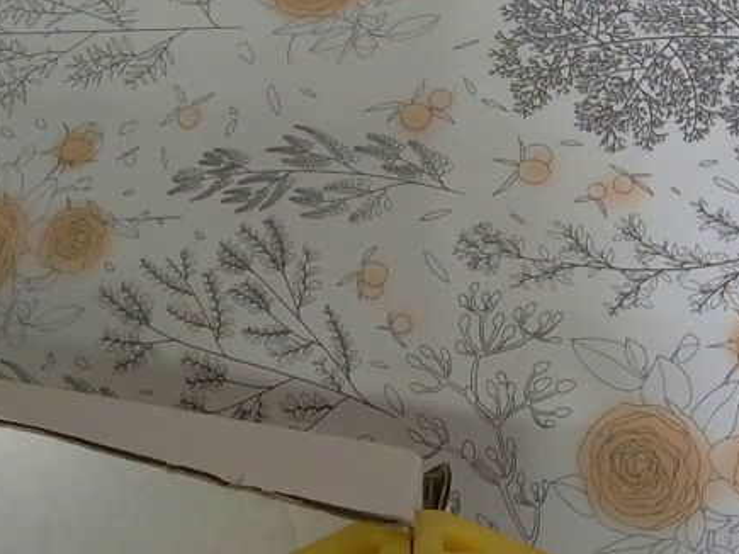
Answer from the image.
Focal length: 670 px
camera depth of the surface at (x=45, y=184) (centimetres) = 27
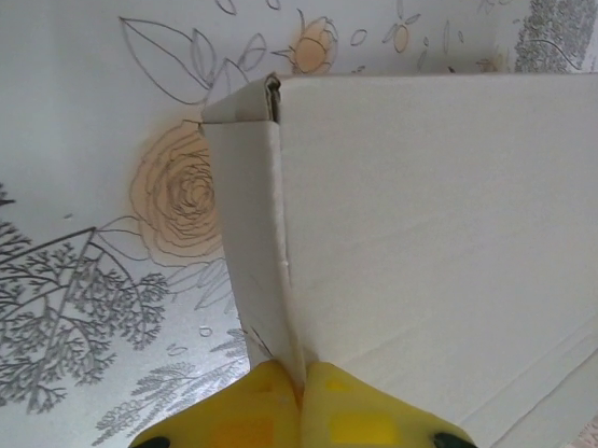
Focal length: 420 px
camera depth of the surface at (x=95, y=196) (centimetres) = 9
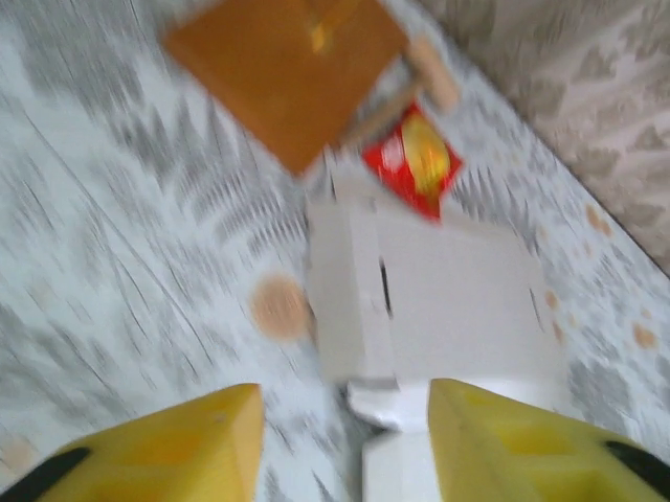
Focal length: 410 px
camera depth of the surface at (x=412, y=95) (centimetres) = 38
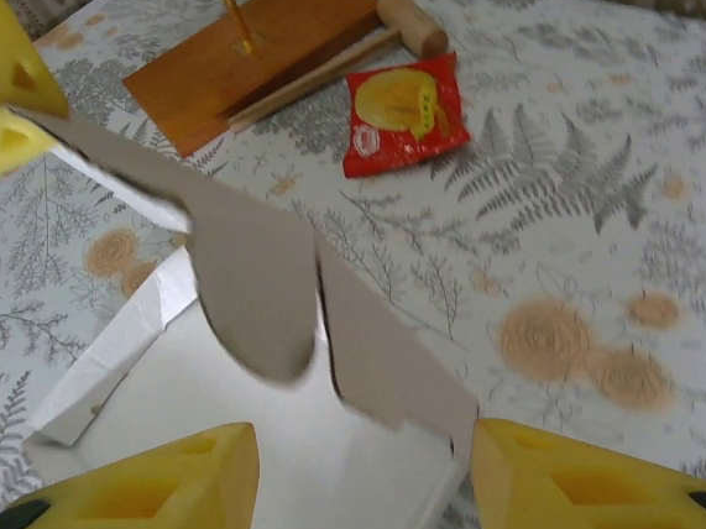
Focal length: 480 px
camera depth of the surface at (x=103, y=271) (centimetres) = 34
